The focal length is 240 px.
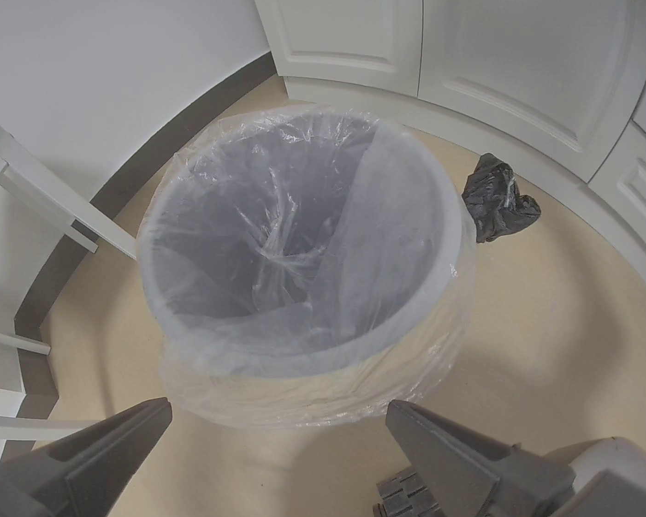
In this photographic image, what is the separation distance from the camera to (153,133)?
1.810 feet

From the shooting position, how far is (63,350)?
35.1 centimetres

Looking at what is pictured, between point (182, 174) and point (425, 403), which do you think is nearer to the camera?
point (182, 174)

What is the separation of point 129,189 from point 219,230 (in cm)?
60.4

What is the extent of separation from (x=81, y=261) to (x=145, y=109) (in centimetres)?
48.5

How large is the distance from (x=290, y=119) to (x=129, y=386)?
51.0 centimetres

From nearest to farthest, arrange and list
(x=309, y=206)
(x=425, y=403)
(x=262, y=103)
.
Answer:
(x=309, y=206)
(x=425, y=403)
(x=262, y=103)

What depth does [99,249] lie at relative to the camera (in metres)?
0.49

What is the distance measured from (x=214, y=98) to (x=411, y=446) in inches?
36.69

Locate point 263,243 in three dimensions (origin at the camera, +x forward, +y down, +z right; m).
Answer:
(0.249, -0.016, -0.063)

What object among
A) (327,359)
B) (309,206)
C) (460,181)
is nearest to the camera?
(327,359)

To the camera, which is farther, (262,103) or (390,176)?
(262,103)

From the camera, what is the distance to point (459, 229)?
0.13 m

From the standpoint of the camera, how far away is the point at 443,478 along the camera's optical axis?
53 mm

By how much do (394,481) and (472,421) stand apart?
0.15 m

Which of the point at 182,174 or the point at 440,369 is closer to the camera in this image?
the point at 182,174

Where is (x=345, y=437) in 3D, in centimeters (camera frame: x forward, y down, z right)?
(27.0, 23.8, 3.9)

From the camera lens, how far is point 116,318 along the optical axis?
15.17 inches

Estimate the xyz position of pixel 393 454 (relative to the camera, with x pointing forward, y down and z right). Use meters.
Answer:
(0.253, 0.252, 0.105)

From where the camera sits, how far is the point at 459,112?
0.45m

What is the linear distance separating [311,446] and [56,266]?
2.582 ft

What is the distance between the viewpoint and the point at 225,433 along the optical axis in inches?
10.81

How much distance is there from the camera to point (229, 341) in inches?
4.40
